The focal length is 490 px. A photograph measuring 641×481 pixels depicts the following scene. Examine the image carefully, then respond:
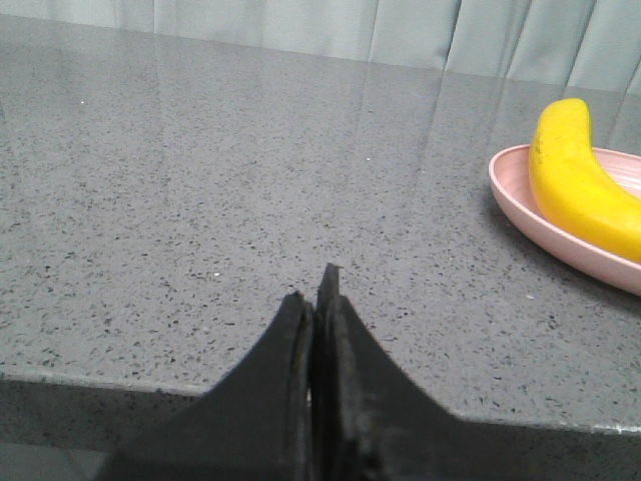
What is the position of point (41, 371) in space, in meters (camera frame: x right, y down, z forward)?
(-0.099, 0.054, 0.175)

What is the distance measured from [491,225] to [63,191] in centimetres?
25.9

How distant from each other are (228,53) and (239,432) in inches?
26.14

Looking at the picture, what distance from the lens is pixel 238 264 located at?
0.800ft

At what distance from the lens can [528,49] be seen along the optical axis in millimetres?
728

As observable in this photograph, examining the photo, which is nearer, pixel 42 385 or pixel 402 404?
pixel 402 404

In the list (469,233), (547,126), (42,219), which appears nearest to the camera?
(42,219)

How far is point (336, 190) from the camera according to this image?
1.085ft

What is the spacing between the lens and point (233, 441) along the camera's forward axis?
6.0cm

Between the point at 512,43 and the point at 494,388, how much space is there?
0.66m

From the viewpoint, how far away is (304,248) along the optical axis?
26.3 centimetres

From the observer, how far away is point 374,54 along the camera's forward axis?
2.393 ft

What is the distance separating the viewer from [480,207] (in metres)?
0.33

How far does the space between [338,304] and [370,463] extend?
0.169 feet

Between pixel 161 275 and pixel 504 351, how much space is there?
6.15 inches

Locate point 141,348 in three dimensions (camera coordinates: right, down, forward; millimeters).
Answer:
(-69, 50, 189)

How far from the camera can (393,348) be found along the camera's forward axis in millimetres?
204

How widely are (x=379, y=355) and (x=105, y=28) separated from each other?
0.76 metres

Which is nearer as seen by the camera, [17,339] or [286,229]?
[17,339]

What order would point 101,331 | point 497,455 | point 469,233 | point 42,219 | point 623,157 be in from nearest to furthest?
point 497,455, point 101,331, point 42,219, point 469,233, point 623,157

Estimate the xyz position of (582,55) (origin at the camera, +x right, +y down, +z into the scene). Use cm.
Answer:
(38.6, -24.0, 73.2)

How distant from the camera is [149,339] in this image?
0.635ft

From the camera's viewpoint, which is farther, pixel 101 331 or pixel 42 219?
pixel 42 219
